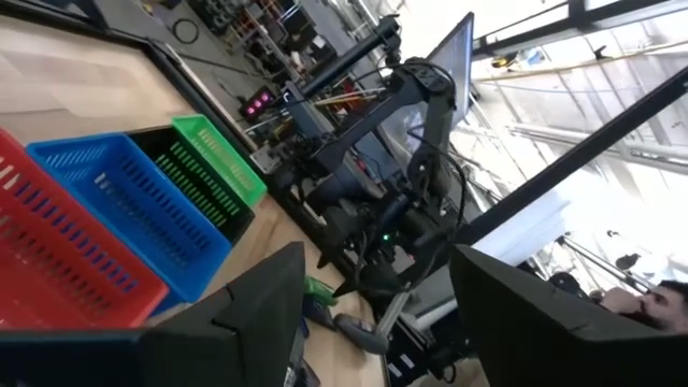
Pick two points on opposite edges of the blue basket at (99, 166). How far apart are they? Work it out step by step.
Physical size: about 16.6 cm
Edges: (81, 138), (203, 291)
Apparent size = sqrt((203 - 81)^2 + (291 - 138)^2) = 196 px
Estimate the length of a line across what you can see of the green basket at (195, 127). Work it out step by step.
Physical size: about 16.8 cm
Edges: (184, 116), (261, 198)
Apparent size = sqrt((261 - 184)^2 + (198 - 116)^2) = 112 px
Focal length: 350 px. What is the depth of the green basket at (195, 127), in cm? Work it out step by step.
Depth = focal length * physical size / apparent size = 350 * 16.8 / 112 = 52.5 cm
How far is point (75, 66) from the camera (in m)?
0.45
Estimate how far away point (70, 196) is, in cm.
23.9
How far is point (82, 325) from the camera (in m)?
0.25
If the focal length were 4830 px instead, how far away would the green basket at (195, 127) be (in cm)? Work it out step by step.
Depth = focal length * physical size / apparent size = 4830 * 16.8 / 112 = 724.5 cm
